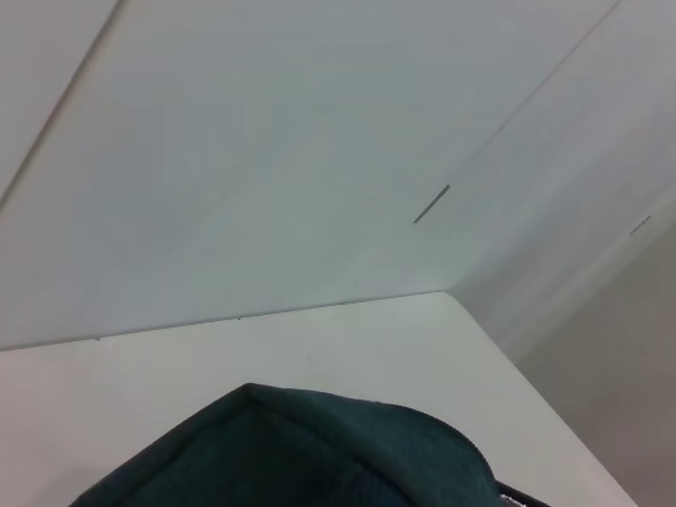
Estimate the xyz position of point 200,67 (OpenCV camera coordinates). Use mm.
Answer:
(-60, -81, 334)

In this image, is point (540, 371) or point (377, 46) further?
point (540, 371)

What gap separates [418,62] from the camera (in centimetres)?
44.8

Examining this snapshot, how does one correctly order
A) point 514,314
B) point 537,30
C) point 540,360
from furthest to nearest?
1. point 540,360
2. point 514,314
3. point 537,30

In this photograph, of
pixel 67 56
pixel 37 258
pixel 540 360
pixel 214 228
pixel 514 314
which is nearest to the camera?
pixel 67 56

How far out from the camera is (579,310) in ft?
5.591

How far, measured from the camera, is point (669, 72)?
759mm

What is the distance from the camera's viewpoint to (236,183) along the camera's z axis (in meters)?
0.425

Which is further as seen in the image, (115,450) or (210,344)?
(210,344)

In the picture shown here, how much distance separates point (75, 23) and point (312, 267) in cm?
33.3

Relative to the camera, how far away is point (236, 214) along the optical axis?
1.479ft

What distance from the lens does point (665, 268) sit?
162.9 centimetres

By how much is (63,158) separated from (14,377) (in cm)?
14.1

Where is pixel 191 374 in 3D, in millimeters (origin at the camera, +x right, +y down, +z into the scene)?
(-94, 78, 493)

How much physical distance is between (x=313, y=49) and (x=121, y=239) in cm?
13.8

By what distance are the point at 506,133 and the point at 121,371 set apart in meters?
0.350

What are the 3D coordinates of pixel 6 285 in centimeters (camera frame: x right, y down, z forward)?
(-15.9, 1.5, 36.6)

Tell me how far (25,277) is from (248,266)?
0.170m

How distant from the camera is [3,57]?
266 millimetres

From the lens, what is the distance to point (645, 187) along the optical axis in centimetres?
110.2

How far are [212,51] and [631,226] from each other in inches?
43.12

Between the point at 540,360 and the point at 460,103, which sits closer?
the point at 460,103

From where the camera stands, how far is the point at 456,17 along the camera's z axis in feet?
1.429
